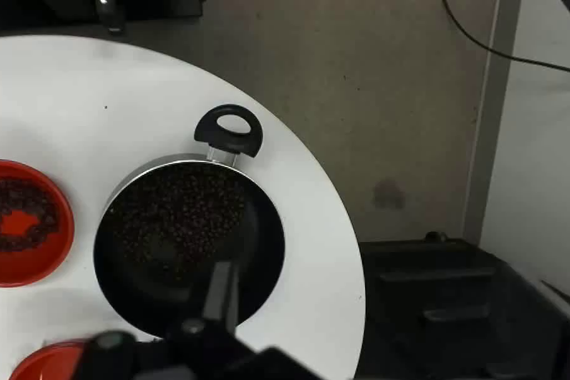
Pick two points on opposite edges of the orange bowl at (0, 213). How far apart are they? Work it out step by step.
Physical span ≈ 15.9 cm
Endpoints: (0, 160), (0, 286)
Apparent span = 286 − 160 = 126 px
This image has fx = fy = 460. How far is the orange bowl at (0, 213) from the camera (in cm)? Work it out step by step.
Depth = focal length × physical span ÷ apparent span = 460 × 15.9 ÷ 126 = 58.0 cm
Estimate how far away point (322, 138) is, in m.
1.418
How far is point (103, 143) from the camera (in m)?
0.623
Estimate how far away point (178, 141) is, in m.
0.648
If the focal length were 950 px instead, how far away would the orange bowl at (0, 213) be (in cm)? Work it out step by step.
Depth = focal length × physical span ÷ apparent span = 950 × 15.9 ÷ 126 = 119.9 cm
